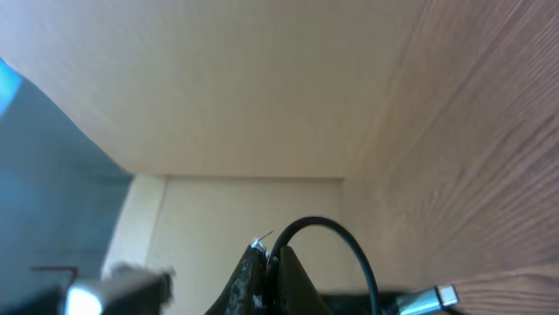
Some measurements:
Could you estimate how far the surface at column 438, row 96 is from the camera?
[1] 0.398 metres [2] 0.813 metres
1
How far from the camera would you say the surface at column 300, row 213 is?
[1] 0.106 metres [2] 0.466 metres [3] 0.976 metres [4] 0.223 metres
3
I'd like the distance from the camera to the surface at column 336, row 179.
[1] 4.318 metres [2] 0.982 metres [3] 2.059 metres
2
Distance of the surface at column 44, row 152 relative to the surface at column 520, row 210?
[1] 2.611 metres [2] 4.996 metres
1
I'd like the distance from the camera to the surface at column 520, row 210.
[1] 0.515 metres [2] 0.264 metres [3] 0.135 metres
2
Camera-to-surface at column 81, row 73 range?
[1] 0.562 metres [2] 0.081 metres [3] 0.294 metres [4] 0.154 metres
1
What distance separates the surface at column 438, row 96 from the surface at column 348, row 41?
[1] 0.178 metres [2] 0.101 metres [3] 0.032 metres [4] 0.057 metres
1
